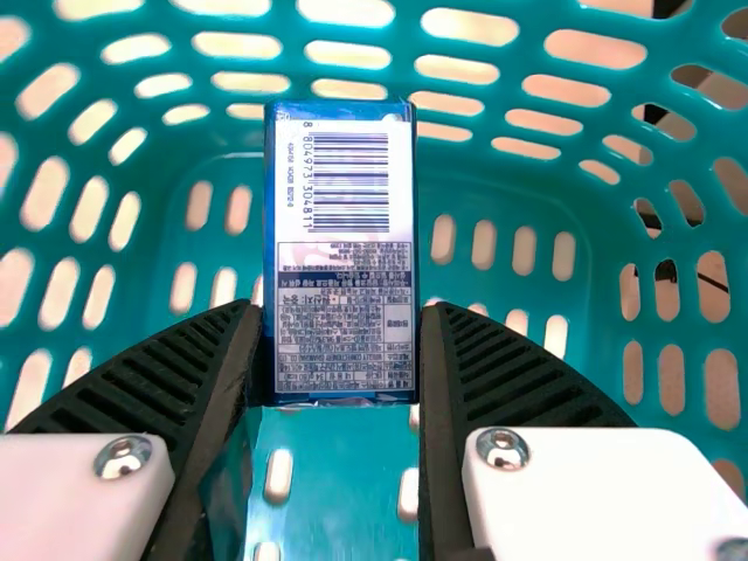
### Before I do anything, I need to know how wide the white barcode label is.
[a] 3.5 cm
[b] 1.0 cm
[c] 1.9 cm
[a]

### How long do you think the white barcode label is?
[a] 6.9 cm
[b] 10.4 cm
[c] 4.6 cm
[a]

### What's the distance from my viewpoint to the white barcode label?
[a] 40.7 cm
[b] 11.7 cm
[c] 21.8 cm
[b]

